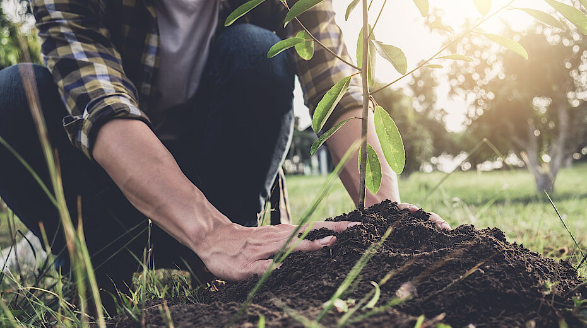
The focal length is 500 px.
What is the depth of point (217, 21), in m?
0.94
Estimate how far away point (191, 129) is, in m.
0.96
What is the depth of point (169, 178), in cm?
64.7
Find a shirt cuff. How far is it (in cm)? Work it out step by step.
Pixel: (98, 118)
Opposite edges: (67, 135), (134, 102)
Size in the image = √((134 - 67)² + (135 - 102)²) = 75 px
True size ≈ 10.0 cm
Distance from the camera = focal length · true size / size in the image = 500 · 10.0 / 75 = 66.7 cm
